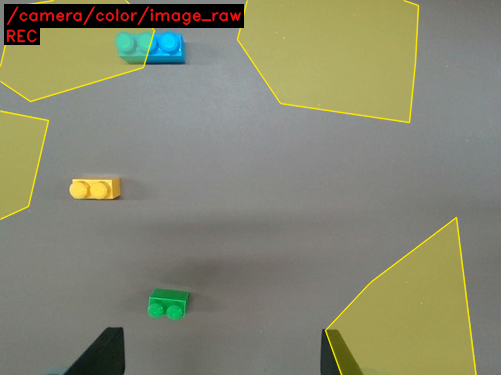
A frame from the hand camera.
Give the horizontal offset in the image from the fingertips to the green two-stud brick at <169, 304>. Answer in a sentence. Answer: To line the gripper up with the green two-stud brick at <169, 304>, it needs to move 4.6in left.
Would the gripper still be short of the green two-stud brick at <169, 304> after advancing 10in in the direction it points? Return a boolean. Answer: true
